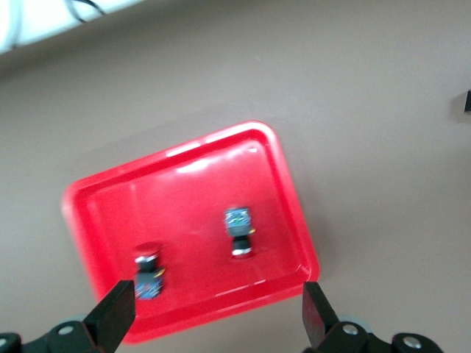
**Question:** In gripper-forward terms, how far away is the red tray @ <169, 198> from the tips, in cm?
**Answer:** Along the gripper's pointing direction, the red tray @ <169, 198> lies ahead of the fingertips by 27.9 cm.

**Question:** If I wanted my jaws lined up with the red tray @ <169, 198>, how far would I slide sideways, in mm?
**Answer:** With respect to the gripper tips, the lateral displacement of the red tray @ <169, 198> is 95 mm left.

